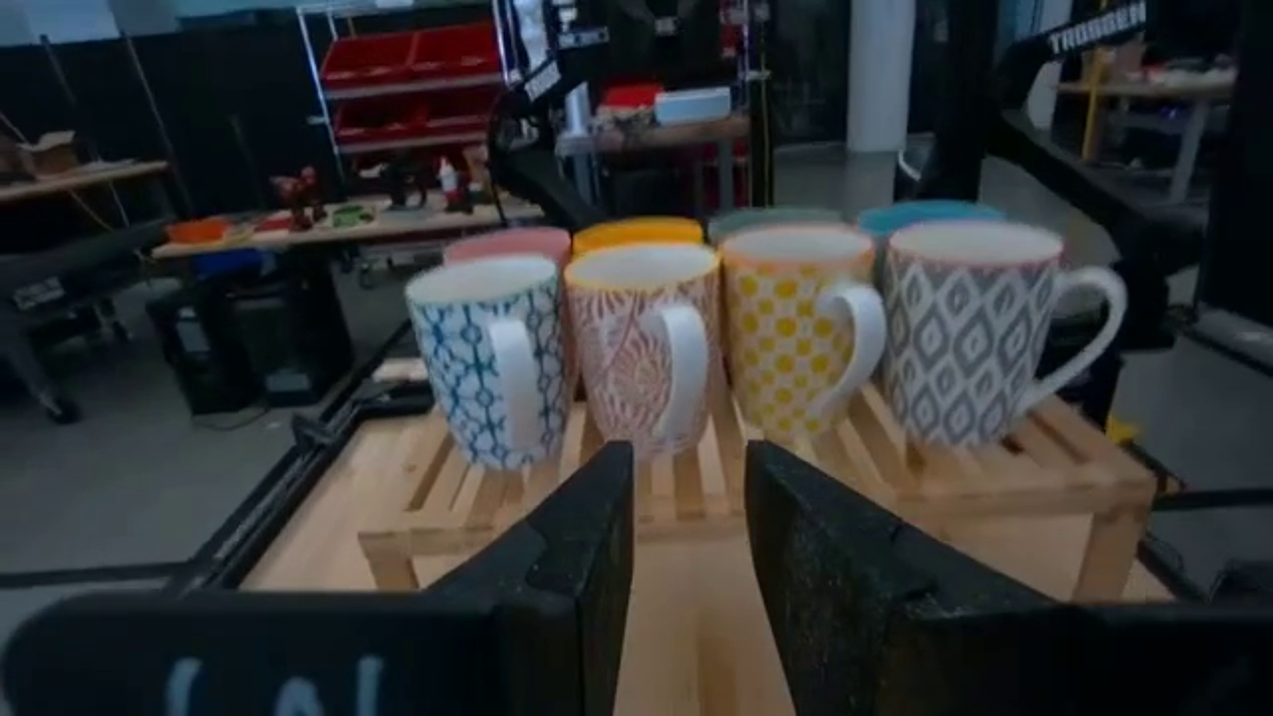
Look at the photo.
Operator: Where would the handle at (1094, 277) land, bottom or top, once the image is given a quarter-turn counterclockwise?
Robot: top
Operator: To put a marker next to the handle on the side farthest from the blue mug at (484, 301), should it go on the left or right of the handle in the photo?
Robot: right
